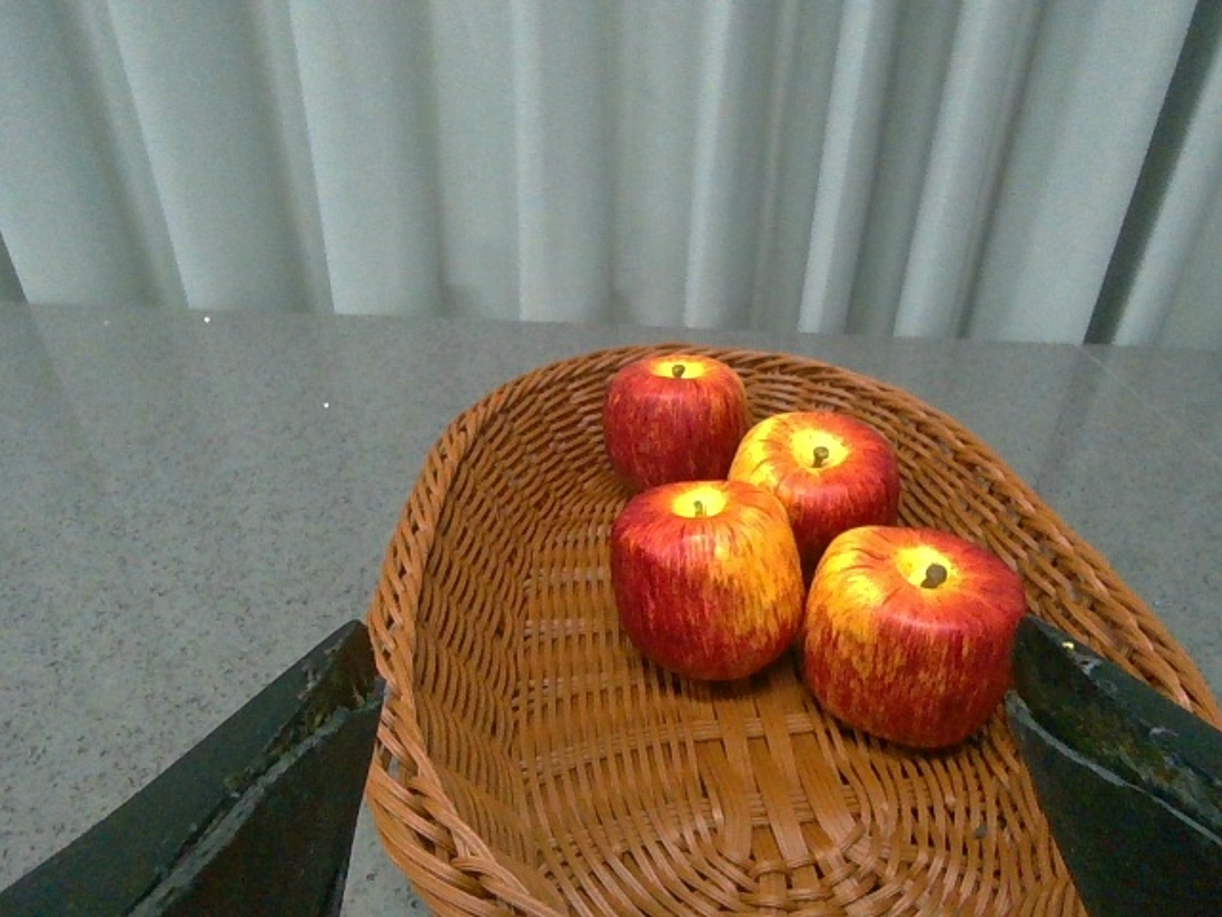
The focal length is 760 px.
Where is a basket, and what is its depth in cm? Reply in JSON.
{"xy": [554, 774], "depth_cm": 24.3}
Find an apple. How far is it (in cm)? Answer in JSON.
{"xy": [707, 572], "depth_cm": 24.8}
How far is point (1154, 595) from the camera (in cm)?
34.7
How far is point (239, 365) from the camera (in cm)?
56.4
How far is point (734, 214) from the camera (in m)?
0.617
